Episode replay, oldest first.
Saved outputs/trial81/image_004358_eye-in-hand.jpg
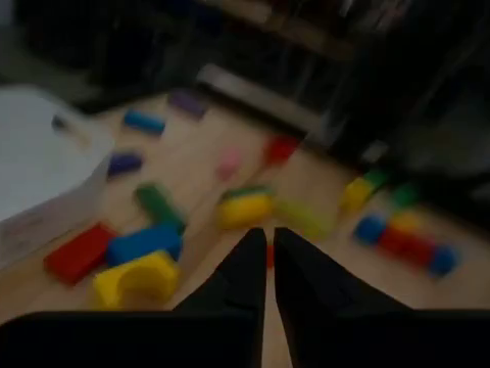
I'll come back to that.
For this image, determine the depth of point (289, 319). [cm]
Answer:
8.2
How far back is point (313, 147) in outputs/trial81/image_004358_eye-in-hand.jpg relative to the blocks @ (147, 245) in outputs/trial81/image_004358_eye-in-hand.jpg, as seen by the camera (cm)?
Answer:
33.1
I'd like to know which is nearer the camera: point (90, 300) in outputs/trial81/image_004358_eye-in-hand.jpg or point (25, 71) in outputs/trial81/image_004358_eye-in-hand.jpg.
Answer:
point (90, 300) in outputs/trial81/image_004358_eye-in-hand.jpg
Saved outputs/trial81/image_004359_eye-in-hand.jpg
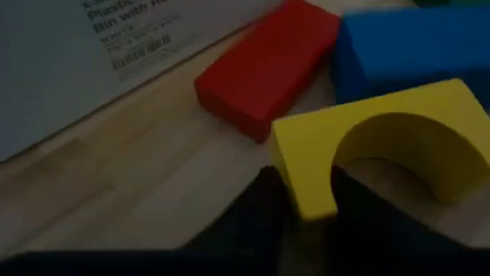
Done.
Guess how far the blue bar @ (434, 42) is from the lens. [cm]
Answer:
10.6
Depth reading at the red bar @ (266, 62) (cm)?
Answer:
12.1
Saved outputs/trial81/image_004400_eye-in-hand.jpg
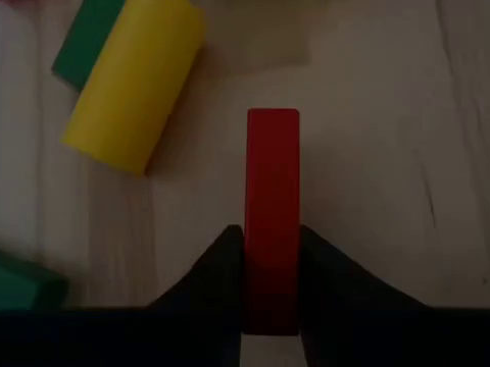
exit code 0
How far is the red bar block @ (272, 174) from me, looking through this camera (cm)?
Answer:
8.7
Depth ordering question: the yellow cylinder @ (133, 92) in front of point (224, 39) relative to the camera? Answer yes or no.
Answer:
Yes
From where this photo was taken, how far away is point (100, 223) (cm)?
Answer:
12.7
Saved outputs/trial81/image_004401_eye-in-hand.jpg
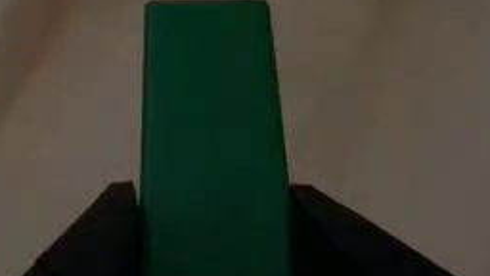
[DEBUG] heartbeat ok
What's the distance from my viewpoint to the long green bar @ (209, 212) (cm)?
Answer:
9.3
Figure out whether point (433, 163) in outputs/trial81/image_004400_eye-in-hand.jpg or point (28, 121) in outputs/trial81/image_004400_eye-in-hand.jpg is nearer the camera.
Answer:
point (433, 163) in outputs/trial81/image_004400_eye-in-hand.jpg
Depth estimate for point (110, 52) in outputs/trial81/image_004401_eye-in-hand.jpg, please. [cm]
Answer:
24.8
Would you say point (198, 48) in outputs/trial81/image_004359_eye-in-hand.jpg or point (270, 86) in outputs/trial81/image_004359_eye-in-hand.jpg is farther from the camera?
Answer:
point (198, 48) in outputs/trial81/image_004359_eye-in-hand.jpg
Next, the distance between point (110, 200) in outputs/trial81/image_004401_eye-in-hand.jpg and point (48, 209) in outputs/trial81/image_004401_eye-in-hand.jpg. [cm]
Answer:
14.0
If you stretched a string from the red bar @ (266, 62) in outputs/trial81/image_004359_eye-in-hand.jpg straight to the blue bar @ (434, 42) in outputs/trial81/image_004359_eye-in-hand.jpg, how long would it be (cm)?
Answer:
5.9
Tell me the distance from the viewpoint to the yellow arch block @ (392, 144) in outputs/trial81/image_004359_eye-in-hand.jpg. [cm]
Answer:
10.6
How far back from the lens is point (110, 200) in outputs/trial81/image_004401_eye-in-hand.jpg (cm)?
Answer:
9.7
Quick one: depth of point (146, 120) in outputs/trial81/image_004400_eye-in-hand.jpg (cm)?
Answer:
11.3
